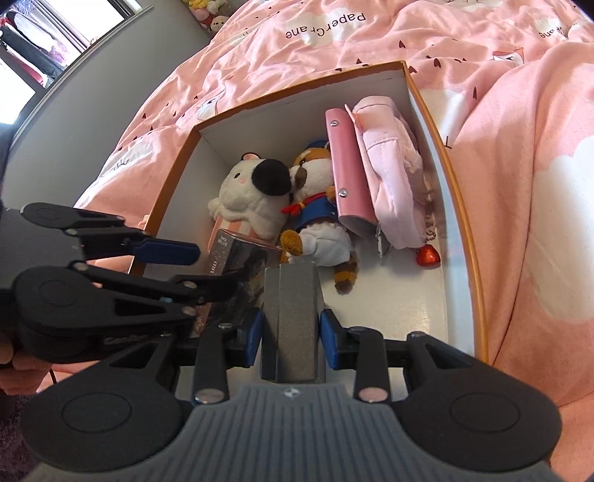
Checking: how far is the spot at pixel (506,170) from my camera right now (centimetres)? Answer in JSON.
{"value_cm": 16.7}
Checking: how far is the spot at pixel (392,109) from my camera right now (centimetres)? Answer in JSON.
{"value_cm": 19.2}
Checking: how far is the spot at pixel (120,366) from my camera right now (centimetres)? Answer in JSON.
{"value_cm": 6.4}
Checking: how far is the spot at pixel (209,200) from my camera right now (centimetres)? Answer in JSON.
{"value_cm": 27.6}
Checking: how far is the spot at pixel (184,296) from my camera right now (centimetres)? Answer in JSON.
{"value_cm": 13.4}
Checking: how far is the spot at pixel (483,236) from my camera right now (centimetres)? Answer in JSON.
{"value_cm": 17.3}
